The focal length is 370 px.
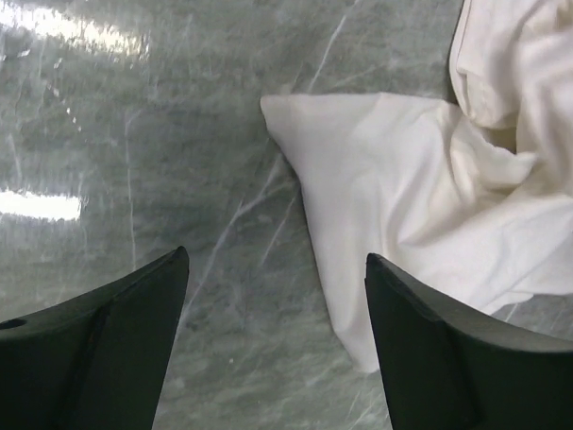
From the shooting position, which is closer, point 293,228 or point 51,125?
point 51,125

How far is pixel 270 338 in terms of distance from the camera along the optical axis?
0.25 m

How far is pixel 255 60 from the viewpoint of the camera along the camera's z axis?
19.3 centimetres

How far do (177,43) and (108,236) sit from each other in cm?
10.3

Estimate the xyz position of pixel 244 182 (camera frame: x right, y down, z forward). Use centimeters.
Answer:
(-2.4, -1.8, 21.0)

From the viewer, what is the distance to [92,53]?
0.545ft

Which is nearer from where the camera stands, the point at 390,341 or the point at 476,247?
the point at 390,341

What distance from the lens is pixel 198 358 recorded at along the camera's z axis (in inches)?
9.18

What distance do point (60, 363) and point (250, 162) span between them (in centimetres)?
15.2

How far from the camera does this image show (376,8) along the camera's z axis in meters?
0.21

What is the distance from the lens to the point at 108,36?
6.55 inches

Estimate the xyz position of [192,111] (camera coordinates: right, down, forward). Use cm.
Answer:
(-4.8, -5.3, 18.9)

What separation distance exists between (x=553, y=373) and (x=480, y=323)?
34 mm

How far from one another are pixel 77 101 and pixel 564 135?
10.97 inches

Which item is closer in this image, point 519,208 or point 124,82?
point 124,82

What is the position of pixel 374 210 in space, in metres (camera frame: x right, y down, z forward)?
(0.057, -0.003, 0.241)

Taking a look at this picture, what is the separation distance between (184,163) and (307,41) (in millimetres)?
94

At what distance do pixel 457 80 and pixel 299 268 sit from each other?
0.506 feet

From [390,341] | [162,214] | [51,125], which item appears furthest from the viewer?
[162,214]

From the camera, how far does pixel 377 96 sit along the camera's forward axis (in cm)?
21.9

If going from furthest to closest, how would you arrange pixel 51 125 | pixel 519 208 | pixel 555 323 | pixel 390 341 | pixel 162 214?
pixel 555 323 → pixel 519 208 → pixel 162 214 → pixel 51 125 → pixel 390 341

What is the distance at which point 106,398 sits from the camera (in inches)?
3.38

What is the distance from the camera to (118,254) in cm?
19.7
